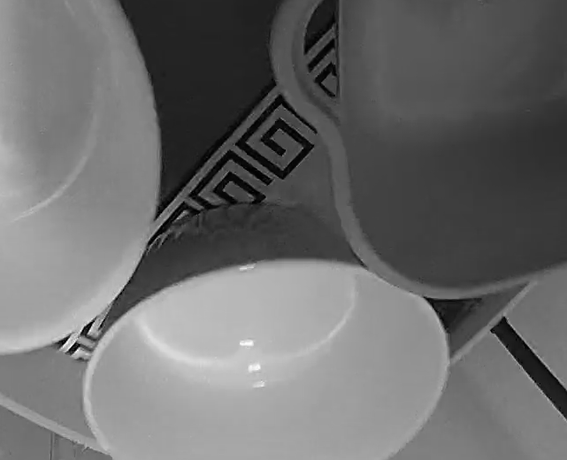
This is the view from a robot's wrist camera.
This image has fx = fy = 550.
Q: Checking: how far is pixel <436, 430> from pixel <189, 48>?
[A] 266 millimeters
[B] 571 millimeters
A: [B] 571 millimeters
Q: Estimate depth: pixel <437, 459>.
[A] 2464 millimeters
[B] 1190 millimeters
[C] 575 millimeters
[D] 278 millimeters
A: [C] 575 millimeters
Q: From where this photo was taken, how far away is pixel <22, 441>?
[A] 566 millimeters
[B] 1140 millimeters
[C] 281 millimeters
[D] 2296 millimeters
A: [B] 1140 millimeters
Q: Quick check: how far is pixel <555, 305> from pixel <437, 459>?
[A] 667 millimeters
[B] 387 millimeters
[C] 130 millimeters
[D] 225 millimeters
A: [D] 225 millimeters
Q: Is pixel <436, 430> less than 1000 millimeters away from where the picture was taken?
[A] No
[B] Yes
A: [B] Yes
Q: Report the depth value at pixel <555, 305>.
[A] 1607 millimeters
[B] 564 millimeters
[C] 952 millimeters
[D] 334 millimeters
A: [B] 564 millimeters
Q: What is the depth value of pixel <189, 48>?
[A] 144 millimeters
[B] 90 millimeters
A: [A] 144 millimeters
